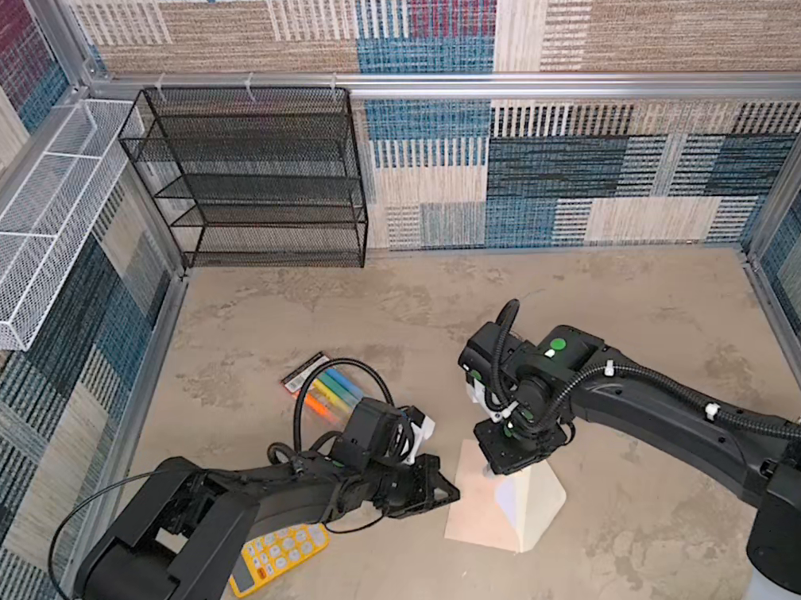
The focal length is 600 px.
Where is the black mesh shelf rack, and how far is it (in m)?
(241, 176), 1.112 m
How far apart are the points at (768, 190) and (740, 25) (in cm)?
36.2
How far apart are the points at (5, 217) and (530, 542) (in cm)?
80.4
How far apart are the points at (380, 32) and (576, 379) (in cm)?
63.4
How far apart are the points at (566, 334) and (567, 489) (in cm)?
36.9
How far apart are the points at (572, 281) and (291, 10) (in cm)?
68.3
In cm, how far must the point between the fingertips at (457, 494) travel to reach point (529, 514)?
11.1
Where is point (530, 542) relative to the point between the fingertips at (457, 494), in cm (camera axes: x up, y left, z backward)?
-6.1, -10.4, 2.2
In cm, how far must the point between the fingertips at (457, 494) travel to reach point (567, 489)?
16.2
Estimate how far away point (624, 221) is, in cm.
121.7
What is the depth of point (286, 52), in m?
0.927
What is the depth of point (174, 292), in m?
1.235
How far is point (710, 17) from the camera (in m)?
0.896
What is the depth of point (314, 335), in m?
1.117
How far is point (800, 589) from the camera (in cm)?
49.4
